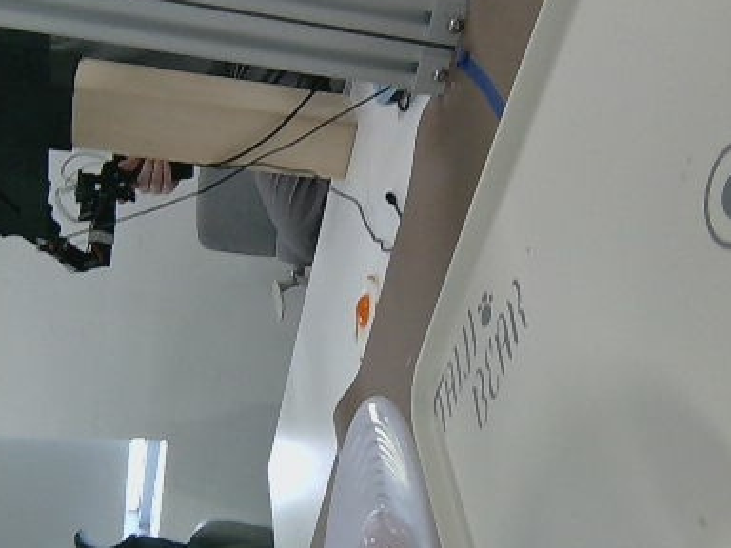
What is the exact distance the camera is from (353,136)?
1.300 metres

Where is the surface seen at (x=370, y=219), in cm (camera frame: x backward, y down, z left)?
(-116.5, -7.2, -0.6)

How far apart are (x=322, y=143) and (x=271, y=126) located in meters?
0.081

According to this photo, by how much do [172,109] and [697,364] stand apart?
3.392 ft

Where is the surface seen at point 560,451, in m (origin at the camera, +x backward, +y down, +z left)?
(-0.389, 0.079, -0.087)

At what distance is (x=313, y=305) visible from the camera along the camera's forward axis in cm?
146.8

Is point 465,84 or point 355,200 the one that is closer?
point 465,84

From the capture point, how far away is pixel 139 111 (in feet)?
4.019

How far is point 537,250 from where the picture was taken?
0.430 metres

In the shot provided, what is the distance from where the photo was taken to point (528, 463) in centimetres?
41.8

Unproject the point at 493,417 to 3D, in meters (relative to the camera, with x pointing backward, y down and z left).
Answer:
(-0.460, 0.076, -0.068)

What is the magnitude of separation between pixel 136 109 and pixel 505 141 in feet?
2.836

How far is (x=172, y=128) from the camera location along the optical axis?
49.37 inches

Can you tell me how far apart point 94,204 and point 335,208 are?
1.379ft

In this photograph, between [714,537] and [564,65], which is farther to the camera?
[564,65]

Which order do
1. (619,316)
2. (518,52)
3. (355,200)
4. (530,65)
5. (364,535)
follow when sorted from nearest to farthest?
1. (364,535)
2. (619,316)
3. (530,65)
4. (518,52)
5. (355,200)

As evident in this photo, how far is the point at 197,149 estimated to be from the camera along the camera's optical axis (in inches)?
50.66

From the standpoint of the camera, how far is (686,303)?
31.0 centimetres

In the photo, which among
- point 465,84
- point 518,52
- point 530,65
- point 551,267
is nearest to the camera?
point 551,267

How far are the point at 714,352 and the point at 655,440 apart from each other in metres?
0.045

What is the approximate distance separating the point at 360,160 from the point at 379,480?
1.031 metres

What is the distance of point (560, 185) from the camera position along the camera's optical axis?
16.30 inches

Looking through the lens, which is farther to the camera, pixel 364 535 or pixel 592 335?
pixel 592 335
